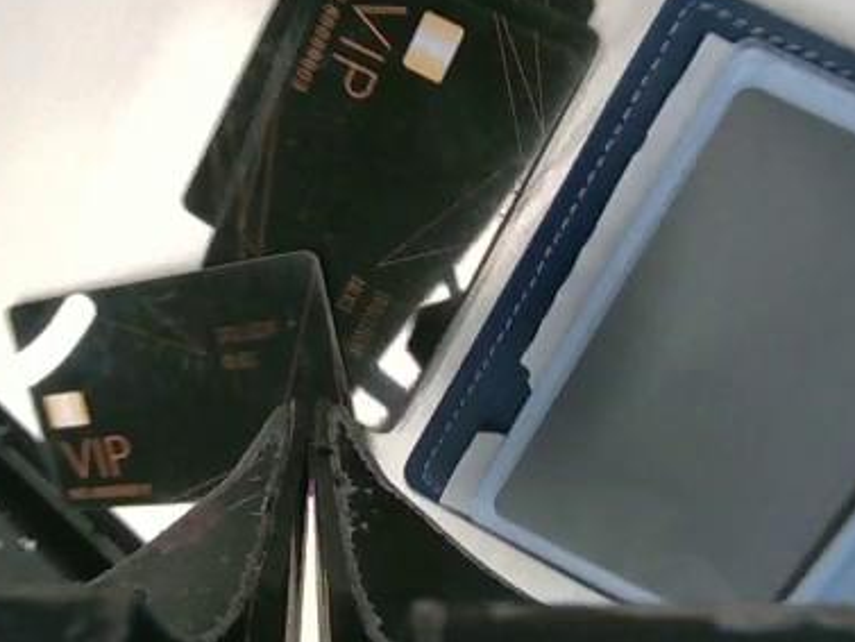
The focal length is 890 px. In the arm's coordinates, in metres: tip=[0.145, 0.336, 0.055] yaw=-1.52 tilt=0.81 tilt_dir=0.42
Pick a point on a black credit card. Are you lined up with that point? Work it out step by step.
Black credit card: at (159, 375)
Where the gripper would land if lowered straight down: (380, 379)
Offset right in the image ≈ -0.053 m
Offset up in the image ≈ -0.004 m
Image right, in the arm's axes = (cos(yaw), sin(yaw)) = (cos(-1.52), sin(-1.52)) = (0.051, -0.999)
Image up, in the arm's axes = (-sin(yaw), cos(yaw)) = (0.999, 0.051)
Move = offset right * image right + offset up * image up = -0.053 * (0.051, -0.999) + (-0.004) * (0.999, 0.051) = (-0.007, 0.053) m
New position = tip + move = (0.145, 0.336) + (-0.007, 0.053) = (0.138, 0.389) m
Distance to move = sqrt((-0.007)^2 + 0.053^2) = 0.053 m
Lined up (within 0.02 m)? 0.053 >= 0.02, so no
